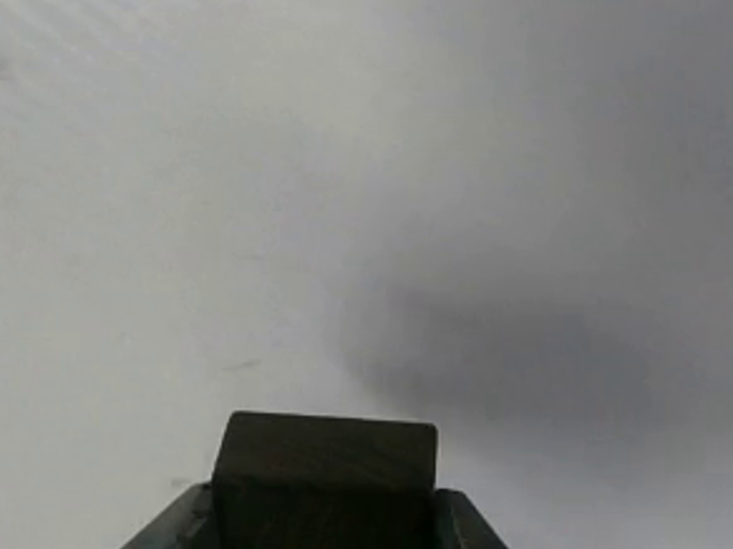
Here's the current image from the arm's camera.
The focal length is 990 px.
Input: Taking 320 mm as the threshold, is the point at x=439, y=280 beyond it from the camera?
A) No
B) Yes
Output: A
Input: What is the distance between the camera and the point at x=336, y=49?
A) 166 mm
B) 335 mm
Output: A
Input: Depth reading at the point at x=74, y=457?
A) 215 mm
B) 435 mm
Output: A
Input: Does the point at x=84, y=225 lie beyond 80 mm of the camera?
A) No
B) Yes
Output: B
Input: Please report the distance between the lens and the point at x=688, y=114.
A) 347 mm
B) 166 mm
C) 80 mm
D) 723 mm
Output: B
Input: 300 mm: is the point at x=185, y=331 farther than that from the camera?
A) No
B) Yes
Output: A
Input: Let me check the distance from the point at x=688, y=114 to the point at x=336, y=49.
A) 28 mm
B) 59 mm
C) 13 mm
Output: B
